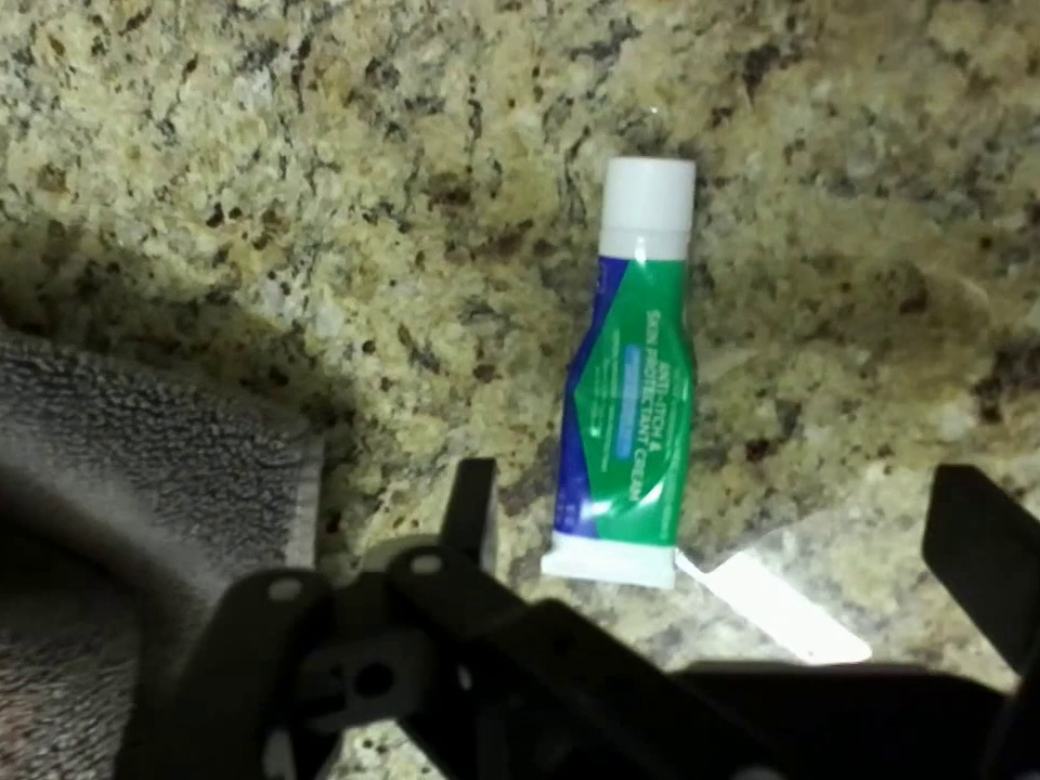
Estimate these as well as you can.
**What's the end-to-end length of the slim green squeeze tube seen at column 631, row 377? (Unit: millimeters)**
115

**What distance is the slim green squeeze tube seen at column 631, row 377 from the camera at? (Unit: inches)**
8.2

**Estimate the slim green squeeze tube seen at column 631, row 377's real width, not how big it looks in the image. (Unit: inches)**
1.3

